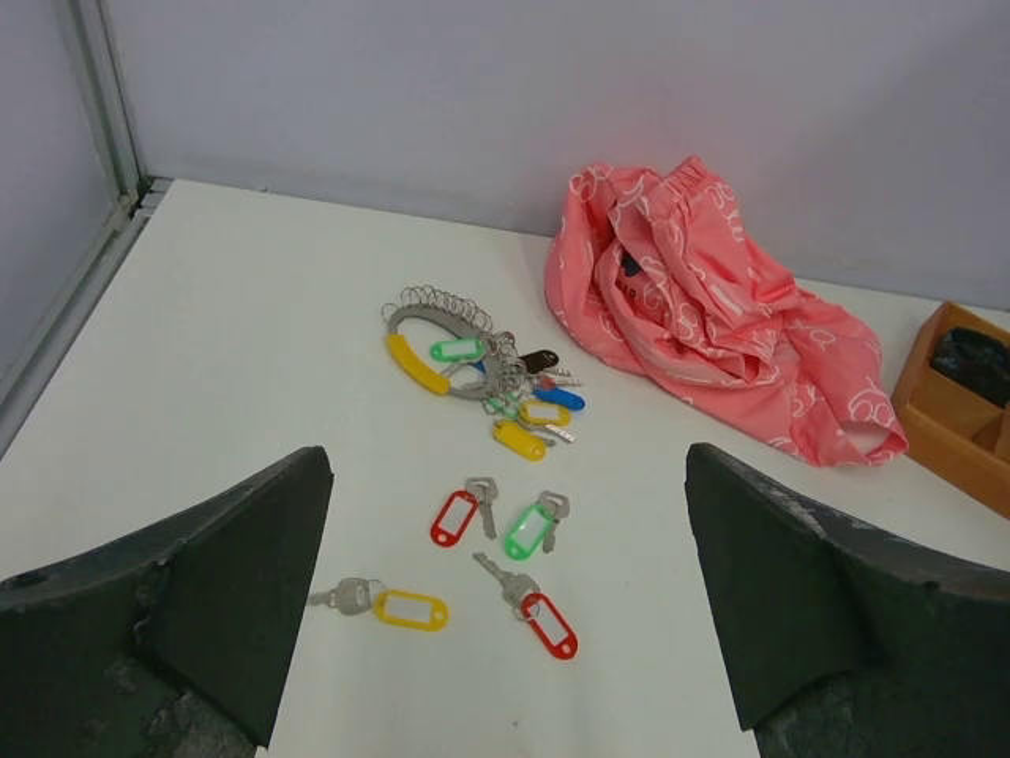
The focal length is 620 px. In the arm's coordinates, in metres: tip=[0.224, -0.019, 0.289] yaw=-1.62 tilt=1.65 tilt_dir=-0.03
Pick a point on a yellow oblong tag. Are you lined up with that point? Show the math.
Yellow oblong tag: pixel (401, 608)
Spot straight below the gripper: (405, 750)
Gap right in the picture ≈ -0.012 m
Gap up in the picture ≈ 0.081 m
Picture right, in the arm's axes = (cos(yaw), sin(yaw)) = (cos(-1.62), sin(-1.62)) = (-0.049, -0.999)
Picture up, in the arm's axes = (-sin(yaw), cos(yaw)) = (0.999, -0.049)
Move = gap right × picture right + gap up × picture up = -0.012 × (-0.049, -0.999) + 0.081 × (0.999, -0.049) = (0.082, 0.008) m
Target = tip + move = (0.224, -0.019) + (0.082, 0.008) = (0.306, -0.011) m
Distance to move = √(0.082² + 0.008²) = 0.082 m
Lined up (within 0.02 m)? 0.082 ≥ 0.02, so no
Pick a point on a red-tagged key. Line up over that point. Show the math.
Red-tagged key: pixel (461, 506)
Spot straight below the gripper: (405, 750)
Gap right in the picture ≈ 0.023 m
Gap up in the picture ≈ 0.161 m
Picture right, in the arm's axes = (cos(yaw), sin(yaw)) = (cos(-1.62), sin(-1.62)) = (-0.049, -0.999)
Picture up, in the arm's axes = (-sin(yaw), cos(yaw)) = (0.999, -0.049)
Move = gap right × picture right + gap up × picture up = 0.023 × (-0.049, -0.999) + 0.161 × (0.999, -0.049) = (0.160, -0.031) m
Target = tip + move = (0.224, -0.019) + (0.160, -0.031) = (0.384, -0.050) m
Distance to move = √(0.160² + (-0.031)²) = 0.163 m
Lined up already (within 0.02 m)? 0.163 ≥ 0.02, so no
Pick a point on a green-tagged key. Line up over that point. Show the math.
Green-tagged key: pixel (450, 351)
Spot straight below the gripper: (405, 750)
Gap right in the picture ≈ 0.003 m
Gap up in the picture ≈ 0.320 m
Picture right, in the arm's axes = (cos(yaw), sin(yaw)) = (cos(-1.62), sin(-1.62)) = (-0.049, -0.999)
Picture up, in the arm's axes = (-sin(yaw), cos(yaw)) = (0.999, -0.049)
Move = gap right × picture right + gap up × picture up = 0.003 × (-0.049, -0.999) + 0.320 × (0.999, -0.049) = (0.320, -0.019) m
Target = tip + move = (0.224, -0.019) + (0.320, -0.019) = (0.544, -0.038) m
Distance to move = √(0.320² + (-0.019)²) = 0.321 m
Lined up already (within 0.02 m)? 0.321 ≥ 0.02, so no
